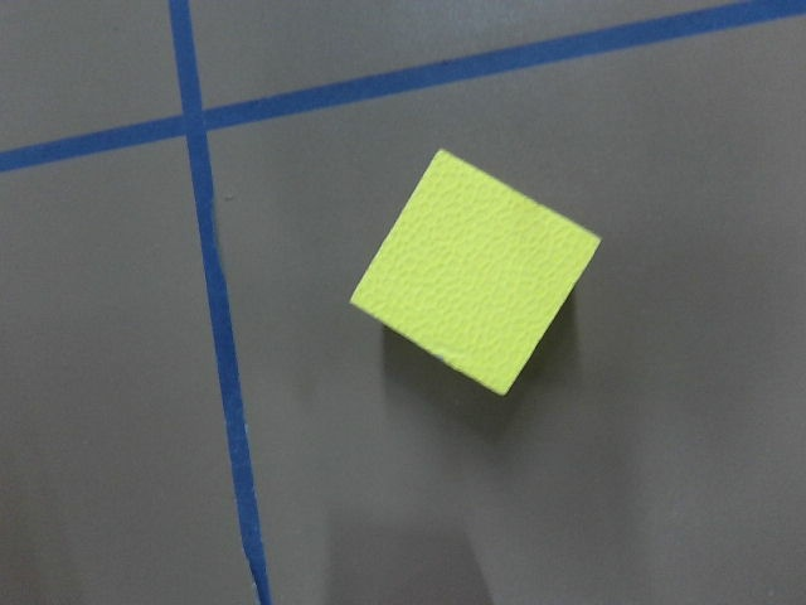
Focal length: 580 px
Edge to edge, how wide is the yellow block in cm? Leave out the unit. 5.8
